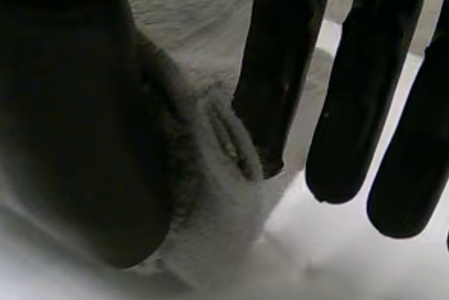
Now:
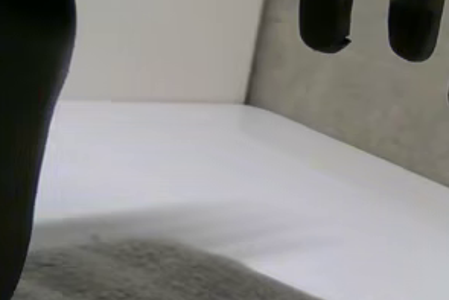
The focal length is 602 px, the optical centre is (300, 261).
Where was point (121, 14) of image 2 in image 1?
out of view
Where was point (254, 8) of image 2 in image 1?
out of view
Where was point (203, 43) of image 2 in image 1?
out of view
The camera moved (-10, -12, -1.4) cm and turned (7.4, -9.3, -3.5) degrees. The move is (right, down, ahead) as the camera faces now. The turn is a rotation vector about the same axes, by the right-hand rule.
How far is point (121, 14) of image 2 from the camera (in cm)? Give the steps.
In image 1: out of view, so can't triangulate
Estimated depth ≈ 75.4 cm
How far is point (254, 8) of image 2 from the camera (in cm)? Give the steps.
In image 1: out of view, so can't triangulate
Estimated depth ≈ 91.5 cm
